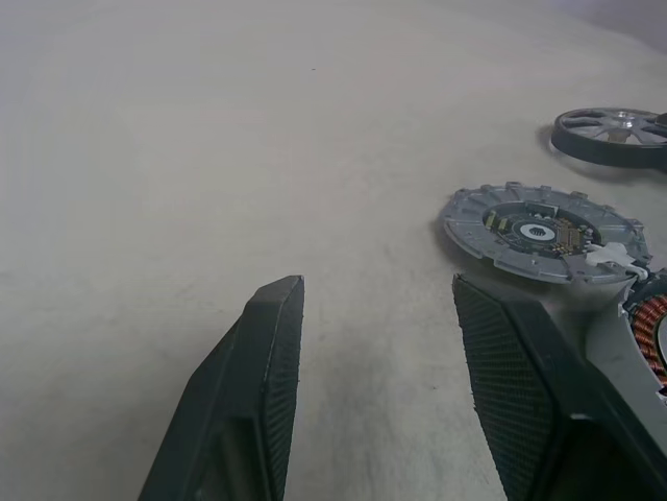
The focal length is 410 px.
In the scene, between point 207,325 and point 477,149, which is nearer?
point 207,325

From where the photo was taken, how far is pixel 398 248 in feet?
0.58

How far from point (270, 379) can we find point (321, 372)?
0.212ft

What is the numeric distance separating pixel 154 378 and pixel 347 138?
17.1cm

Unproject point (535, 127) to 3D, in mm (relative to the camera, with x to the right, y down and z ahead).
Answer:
(142, -88, 289)

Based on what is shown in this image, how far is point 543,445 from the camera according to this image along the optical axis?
0.06m

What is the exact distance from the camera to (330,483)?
105 millimetres

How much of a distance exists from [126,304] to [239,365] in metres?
0.09

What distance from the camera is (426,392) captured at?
128 mm

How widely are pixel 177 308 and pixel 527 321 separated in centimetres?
10.9

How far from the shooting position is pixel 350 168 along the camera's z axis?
21.9 cm

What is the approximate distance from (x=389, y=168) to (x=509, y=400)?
0.17 meters

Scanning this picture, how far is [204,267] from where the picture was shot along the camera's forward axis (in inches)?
6.06

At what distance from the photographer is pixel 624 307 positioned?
14.5 cm

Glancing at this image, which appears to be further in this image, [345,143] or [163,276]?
[345,143]

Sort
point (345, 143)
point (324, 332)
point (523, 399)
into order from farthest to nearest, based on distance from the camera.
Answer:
point (345, 143), point (324, 332), point (523, 399)

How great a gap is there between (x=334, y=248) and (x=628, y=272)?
0.363ft

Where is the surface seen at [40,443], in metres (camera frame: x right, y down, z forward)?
(-0.073, 0.047, 0.101)

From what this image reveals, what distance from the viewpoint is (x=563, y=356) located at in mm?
65

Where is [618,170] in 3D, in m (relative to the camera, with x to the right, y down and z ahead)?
(0.181, -0.052, 0.260)

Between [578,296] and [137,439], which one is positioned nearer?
[137,439]

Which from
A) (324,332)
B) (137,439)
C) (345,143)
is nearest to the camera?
(137,439)

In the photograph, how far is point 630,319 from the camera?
0.14 meters
